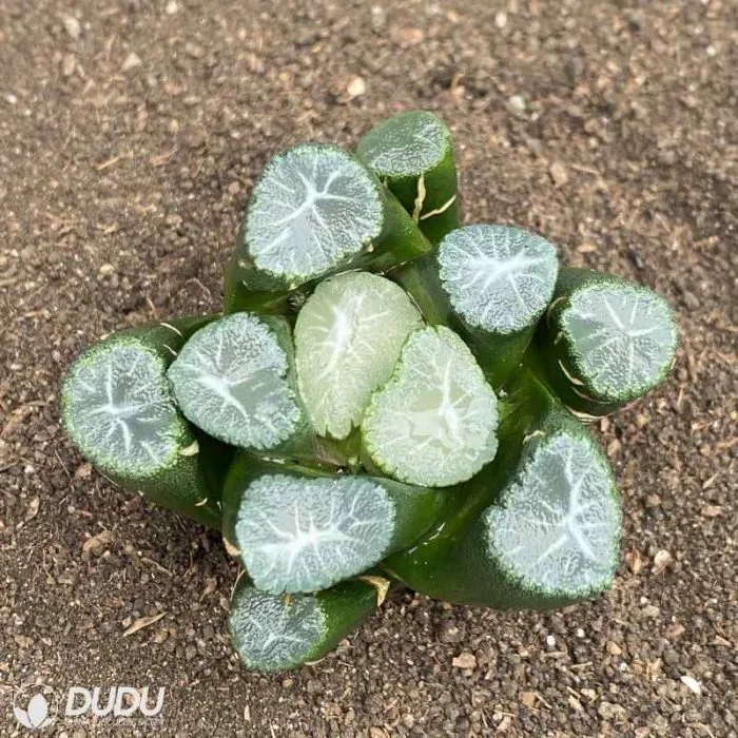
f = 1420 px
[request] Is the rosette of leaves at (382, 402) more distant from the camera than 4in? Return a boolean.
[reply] true
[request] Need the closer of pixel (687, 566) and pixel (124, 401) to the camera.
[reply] pixel (124, 401)
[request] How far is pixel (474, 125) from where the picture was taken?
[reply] 7.7in
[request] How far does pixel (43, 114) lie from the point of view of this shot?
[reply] 7.6in
